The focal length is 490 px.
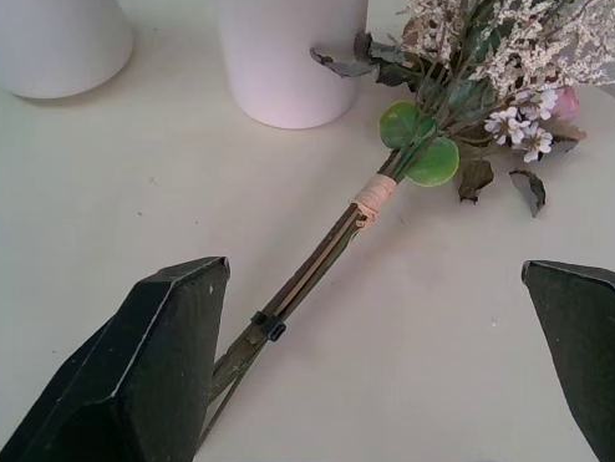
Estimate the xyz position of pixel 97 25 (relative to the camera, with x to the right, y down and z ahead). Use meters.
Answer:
(-0.115, -0.113, 0.272)

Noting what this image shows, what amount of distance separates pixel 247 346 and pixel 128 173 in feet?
0.397

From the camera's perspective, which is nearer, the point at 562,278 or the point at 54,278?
the point at 562,278

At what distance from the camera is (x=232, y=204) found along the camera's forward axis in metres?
0.249

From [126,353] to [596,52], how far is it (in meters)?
0.257

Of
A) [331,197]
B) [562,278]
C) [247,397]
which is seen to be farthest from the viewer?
[331,197]

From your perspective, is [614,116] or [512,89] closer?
[512,89]

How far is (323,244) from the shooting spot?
0.217 meters

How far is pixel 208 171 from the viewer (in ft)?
0.859

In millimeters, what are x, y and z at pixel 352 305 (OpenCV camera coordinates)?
(20, 33, 216)

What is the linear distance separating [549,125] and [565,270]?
0.625 ft

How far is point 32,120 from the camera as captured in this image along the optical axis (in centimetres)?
27.9

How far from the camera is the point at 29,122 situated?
10.96 inches

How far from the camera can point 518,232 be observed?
0.790 ft

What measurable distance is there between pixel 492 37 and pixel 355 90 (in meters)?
0.085

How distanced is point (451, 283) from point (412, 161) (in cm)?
6.0

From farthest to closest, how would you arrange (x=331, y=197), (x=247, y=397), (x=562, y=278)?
(x=331, y=197)
(x=247, y=397)
(x=562, y=278)

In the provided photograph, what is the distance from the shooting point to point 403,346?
0.206m

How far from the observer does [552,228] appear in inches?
9.53

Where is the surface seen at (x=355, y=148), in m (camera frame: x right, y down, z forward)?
(0.027, -0.046, 0.272)

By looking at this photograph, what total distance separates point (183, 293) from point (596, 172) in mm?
260

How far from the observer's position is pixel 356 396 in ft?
0.634

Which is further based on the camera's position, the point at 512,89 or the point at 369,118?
the point at 369,118
